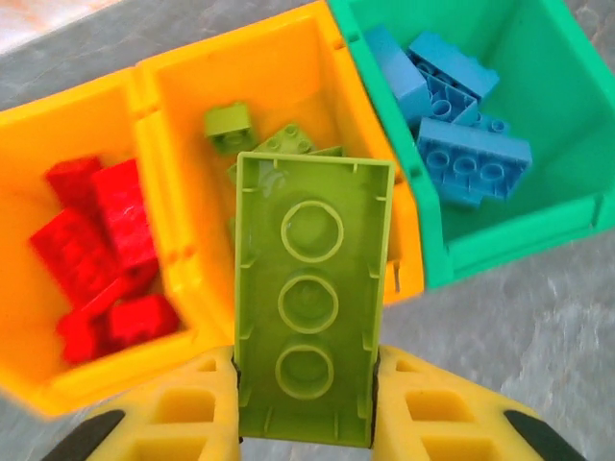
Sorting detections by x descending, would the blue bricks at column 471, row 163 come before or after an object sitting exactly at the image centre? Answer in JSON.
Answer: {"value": "before"}
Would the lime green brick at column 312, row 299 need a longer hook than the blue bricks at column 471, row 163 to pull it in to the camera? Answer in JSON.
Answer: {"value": "no"}
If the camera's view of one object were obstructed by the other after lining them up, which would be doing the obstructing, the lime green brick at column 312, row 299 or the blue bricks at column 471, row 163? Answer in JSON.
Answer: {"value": "the lime green brick"}
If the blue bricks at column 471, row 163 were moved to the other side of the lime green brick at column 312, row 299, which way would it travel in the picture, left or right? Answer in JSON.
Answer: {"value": "left"}
